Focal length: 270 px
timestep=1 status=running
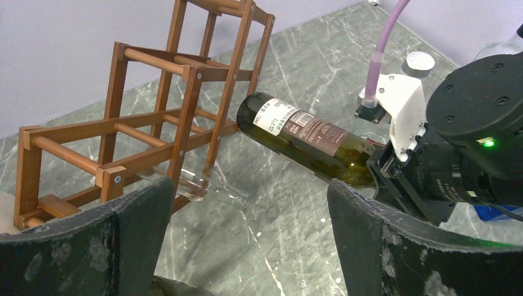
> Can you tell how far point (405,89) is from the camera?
23.8 cm
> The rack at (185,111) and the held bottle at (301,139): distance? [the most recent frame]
15.3 cm
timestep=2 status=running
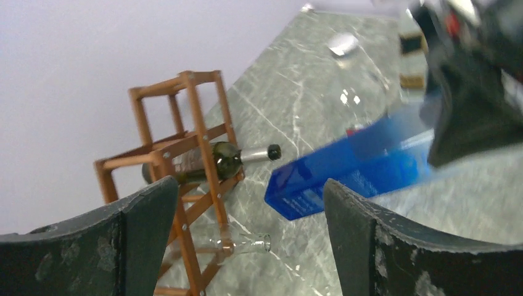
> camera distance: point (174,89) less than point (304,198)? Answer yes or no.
No
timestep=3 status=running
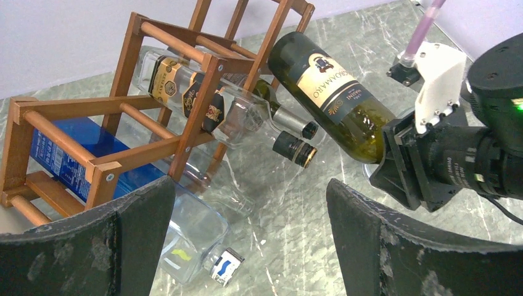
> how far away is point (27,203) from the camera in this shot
28.3 cm
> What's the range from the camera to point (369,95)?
33.4 cm
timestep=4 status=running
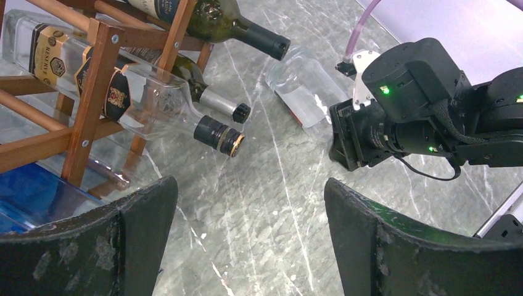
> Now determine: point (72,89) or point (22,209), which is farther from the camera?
Point (72,89)
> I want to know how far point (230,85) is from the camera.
49.6 cm
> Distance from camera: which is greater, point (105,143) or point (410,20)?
Point (410,20)
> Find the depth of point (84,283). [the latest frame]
6.8 cm
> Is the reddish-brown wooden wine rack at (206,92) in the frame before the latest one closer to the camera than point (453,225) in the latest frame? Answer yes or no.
Yes
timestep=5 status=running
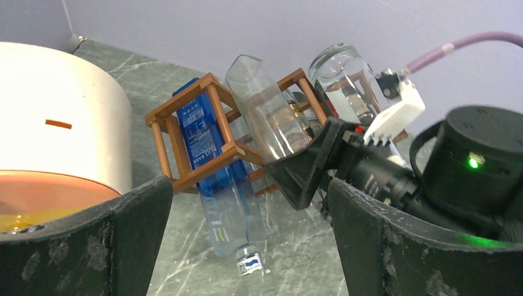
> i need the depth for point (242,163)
41.8 cm
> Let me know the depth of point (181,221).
48.9 cm
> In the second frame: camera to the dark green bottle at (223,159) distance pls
49.3 cm
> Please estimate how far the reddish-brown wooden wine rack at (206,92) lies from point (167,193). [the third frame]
17.8 cm
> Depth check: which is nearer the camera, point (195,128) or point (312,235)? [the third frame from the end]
Point (195,128)
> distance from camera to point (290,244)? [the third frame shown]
41.9 cm
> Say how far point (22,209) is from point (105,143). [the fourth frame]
21.6 cm
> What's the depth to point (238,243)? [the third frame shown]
41.8 cm
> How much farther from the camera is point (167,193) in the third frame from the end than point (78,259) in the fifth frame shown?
6.5 cm
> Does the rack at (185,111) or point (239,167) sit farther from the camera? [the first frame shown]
Point (239,167)
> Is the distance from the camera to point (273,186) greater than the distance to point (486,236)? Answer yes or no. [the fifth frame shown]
Yes
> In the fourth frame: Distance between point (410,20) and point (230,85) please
47.2 cm
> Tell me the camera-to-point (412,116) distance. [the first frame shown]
24.2 cm
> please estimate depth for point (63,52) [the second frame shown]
48.8 cm
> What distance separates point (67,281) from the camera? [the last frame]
6.6 cm
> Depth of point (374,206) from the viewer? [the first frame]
10.1 cm
